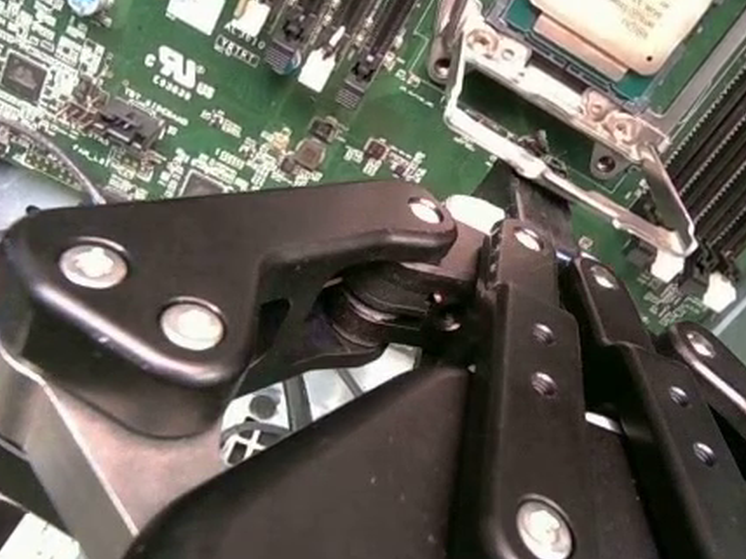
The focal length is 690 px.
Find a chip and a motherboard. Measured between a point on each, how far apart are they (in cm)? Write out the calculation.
Chip: at (25, 77), depth ~ 19.7 cm
Motherboard: at (637, 13), depth ~ 17.9 cm
Offset across the image ~ 17.3 cm
Depth offset = 19.7 - 17.9 = 1.8 cm
Distance = sqrt(offset across the image**2 + depth offset**2) = sqrt(17.3**2 + 1.8**2) = 17.4 cm
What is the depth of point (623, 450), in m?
0.091
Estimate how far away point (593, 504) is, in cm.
7.0
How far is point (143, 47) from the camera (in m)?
0.194
